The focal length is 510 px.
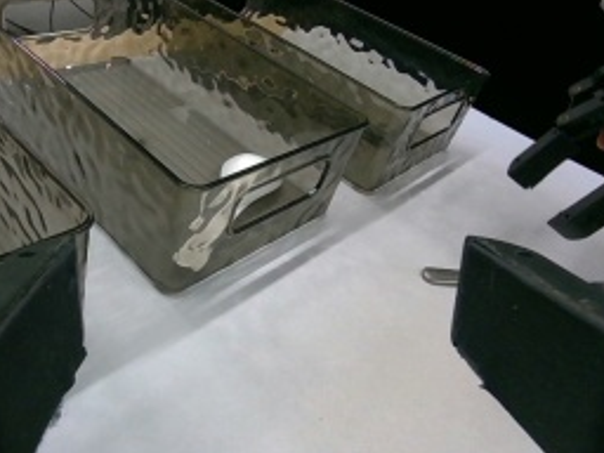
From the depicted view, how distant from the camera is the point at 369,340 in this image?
297mm

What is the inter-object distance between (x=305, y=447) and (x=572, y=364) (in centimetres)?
18.4

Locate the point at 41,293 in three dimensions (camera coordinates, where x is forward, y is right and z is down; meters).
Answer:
(0.076, -0.041, 0.011)

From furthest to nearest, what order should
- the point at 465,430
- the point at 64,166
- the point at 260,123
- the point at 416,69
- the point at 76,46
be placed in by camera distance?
the point at 416,69
the point at 76,46
the point at 260,123
the point at 64,166
the point at 465,430

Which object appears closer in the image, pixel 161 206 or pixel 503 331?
pixel 503 331

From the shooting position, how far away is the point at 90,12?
414 millimetres

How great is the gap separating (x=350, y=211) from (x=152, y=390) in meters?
0.208

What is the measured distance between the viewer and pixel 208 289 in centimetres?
28.8

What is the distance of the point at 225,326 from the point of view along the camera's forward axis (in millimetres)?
272

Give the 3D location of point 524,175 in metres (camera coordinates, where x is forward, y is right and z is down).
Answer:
(0.369, 0.148, -0.034)

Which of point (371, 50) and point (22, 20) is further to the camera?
point (371, 50)

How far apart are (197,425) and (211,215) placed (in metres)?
0.098

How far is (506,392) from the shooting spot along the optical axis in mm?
87

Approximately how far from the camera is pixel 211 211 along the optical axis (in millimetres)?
246

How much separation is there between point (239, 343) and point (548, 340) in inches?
8.09

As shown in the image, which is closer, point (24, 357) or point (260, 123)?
point (24, 357)

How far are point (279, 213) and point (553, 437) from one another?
242mm

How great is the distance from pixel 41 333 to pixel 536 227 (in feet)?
1.440

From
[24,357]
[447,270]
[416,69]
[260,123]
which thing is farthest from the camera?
[416,69]

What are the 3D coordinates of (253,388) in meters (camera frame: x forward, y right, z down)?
(0.249, -0.024, 0.079)

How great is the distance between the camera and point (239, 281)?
299 millimetres

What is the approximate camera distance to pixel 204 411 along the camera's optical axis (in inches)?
9.11

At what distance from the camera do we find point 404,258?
0.366 m
